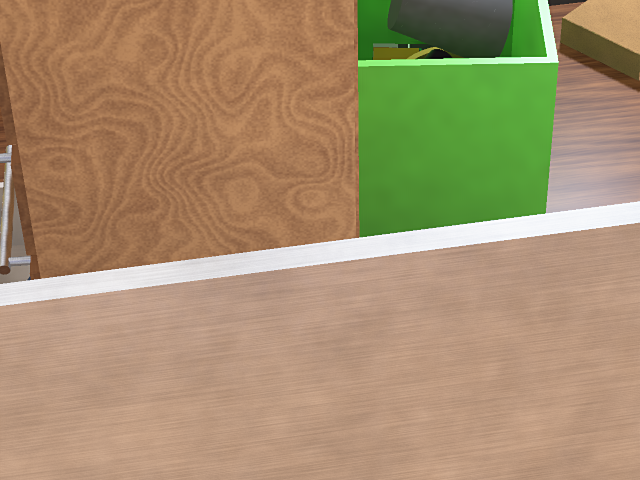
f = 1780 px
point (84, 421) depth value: 1.18m.
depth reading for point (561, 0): 2.38m.
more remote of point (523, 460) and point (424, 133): Point (424, 133).
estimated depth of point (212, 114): 1.35m.
